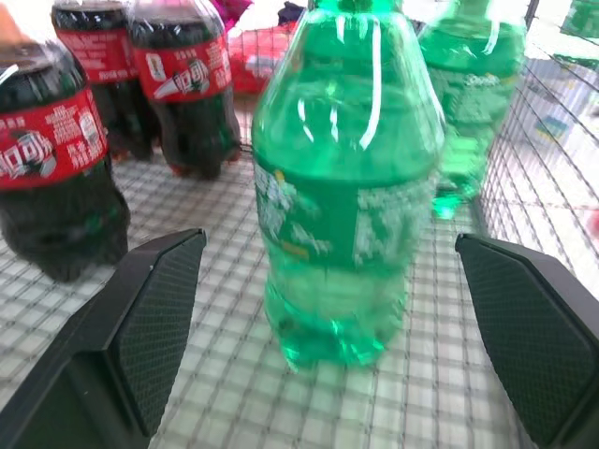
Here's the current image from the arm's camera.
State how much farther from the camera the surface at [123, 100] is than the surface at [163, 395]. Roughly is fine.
About 20 cm further away.
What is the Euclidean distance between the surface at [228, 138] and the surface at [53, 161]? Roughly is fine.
Just about 14 cm.
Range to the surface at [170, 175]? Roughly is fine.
Around 31 cm.
